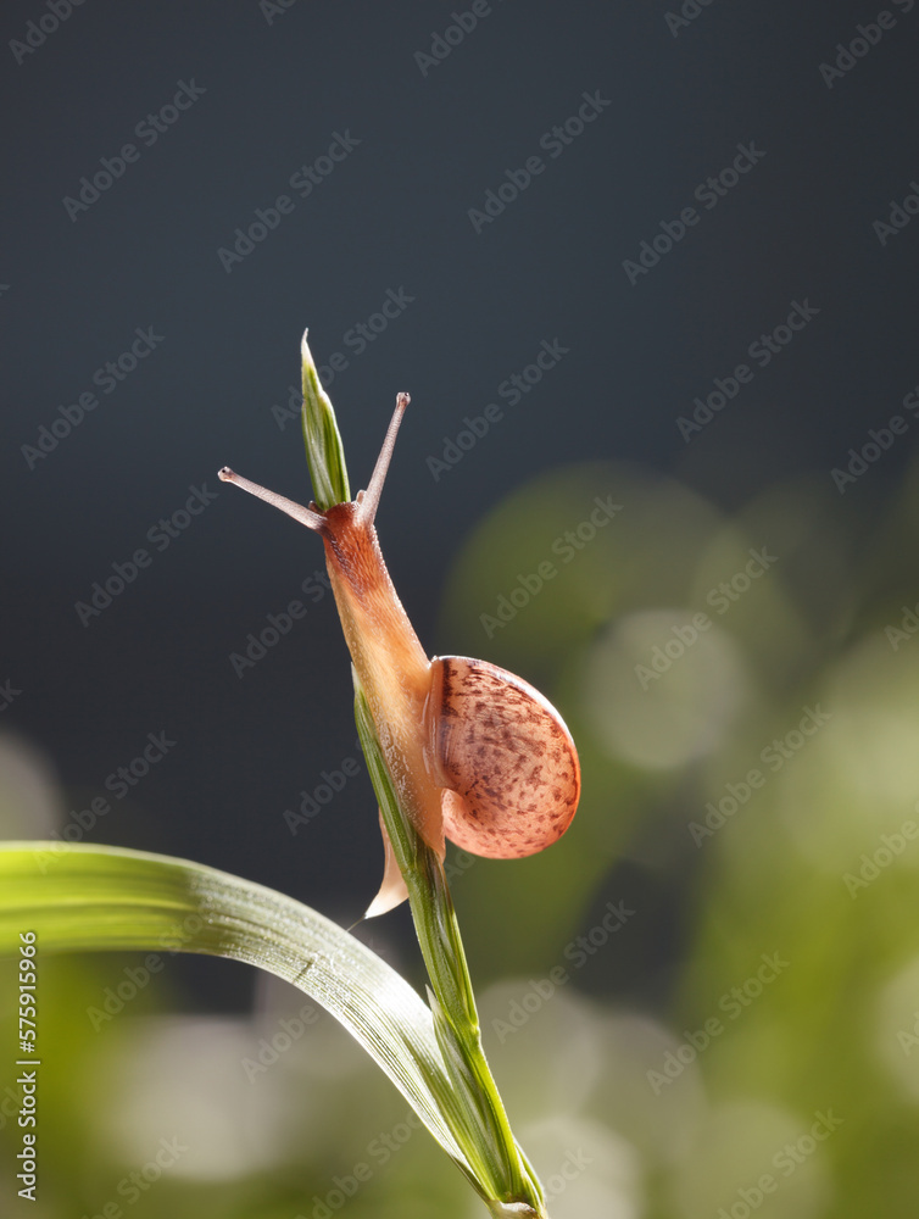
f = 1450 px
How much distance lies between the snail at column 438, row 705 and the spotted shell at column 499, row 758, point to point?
6 mm
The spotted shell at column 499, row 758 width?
9 mm
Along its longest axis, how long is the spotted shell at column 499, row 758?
13 mm
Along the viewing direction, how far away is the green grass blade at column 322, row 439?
72 mm
